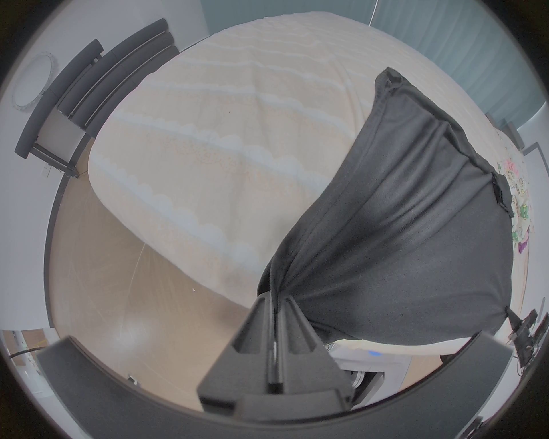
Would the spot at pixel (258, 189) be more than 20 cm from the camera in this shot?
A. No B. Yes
A
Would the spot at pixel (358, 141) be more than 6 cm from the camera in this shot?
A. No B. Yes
B
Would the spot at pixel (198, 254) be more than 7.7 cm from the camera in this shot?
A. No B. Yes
B
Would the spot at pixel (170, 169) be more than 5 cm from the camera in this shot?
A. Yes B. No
A
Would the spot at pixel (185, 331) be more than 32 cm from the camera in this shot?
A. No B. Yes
B
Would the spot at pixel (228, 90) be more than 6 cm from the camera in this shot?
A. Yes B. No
A
